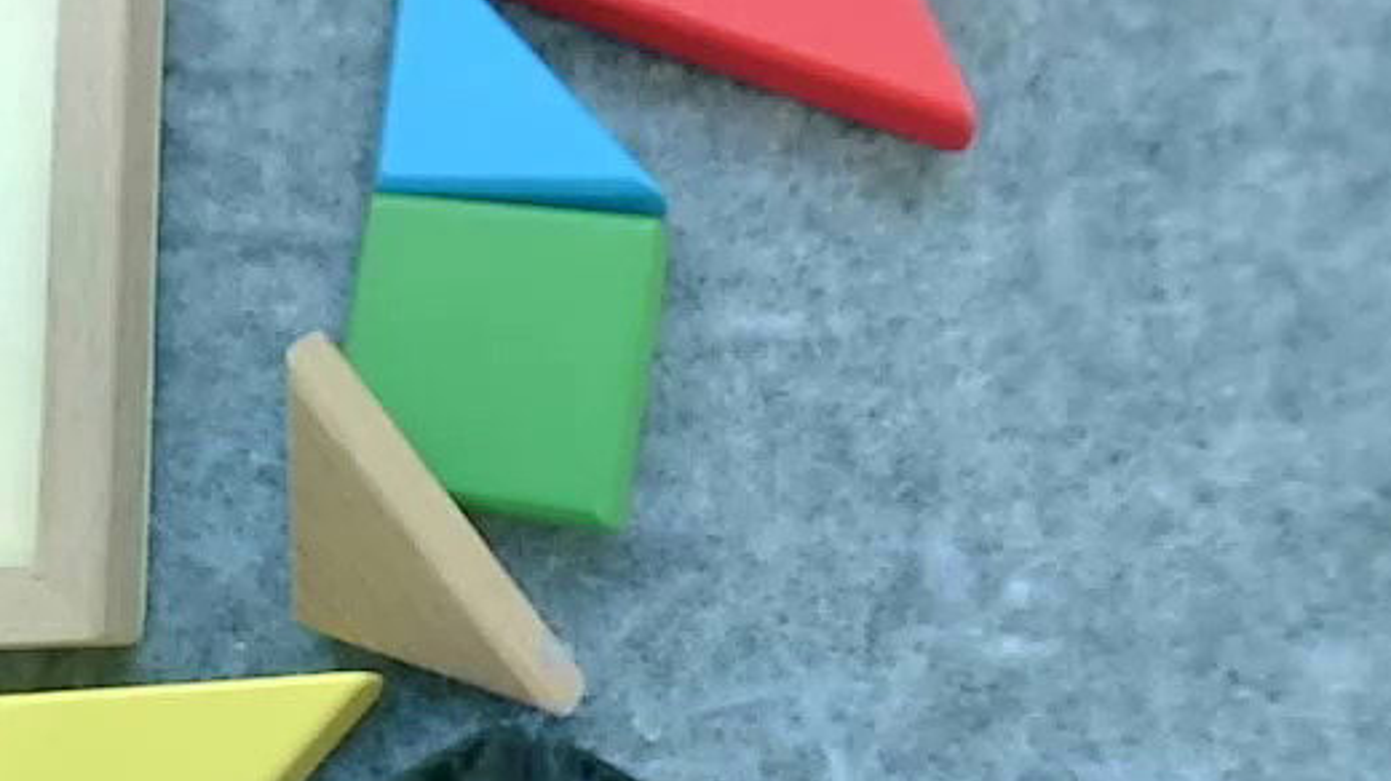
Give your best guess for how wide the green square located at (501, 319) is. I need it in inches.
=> 1.4
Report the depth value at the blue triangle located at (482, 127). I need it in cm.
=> 13.9
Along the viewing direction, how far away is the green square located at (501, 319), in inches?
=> 5.3
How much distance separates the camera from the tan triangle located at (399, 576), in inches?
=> 5.0
